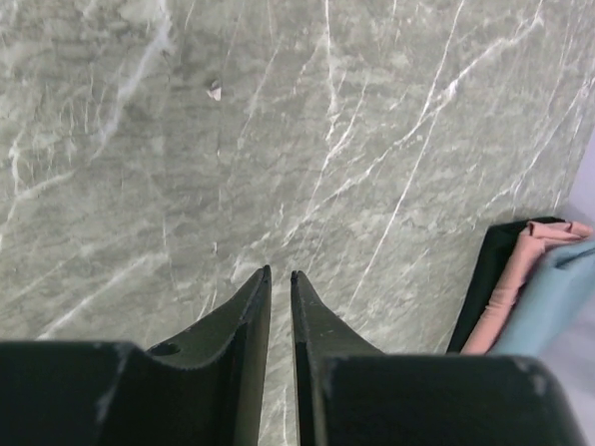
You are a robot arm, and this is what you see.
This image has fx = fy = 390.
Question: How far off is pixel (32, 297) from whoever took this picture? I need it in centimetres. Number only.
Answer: 21.9

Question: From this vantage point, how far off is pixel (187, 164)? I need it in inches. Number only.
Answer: 9.6

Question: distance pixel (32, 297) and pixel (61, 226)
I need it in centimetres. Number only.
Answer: 4.5

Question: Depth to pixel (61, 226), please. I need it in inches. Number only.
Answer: 8.5

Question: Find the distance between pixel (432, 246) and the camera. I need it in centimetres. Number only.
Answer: 43.9

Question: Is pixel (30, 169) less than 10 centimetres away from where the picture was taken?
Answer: nope

